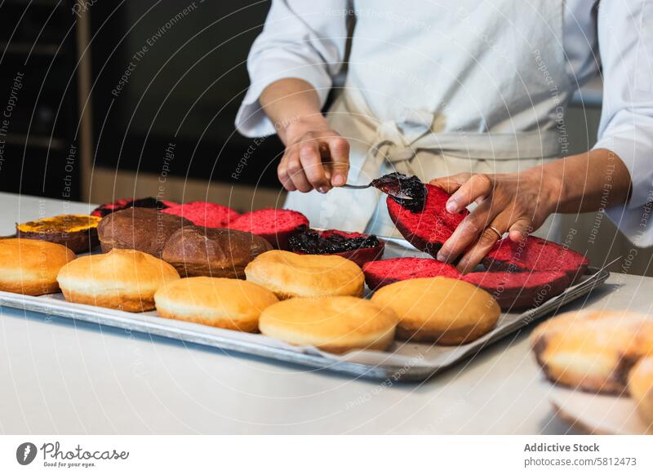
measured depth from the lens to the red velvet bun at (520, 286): 0.833 m
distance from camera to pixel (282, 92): 1.221 m
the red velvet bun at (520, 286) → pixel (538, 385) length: 0.118 m
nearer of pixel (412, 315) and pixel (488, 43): pixel (412, 315)
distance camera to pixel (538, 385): 0.735 m
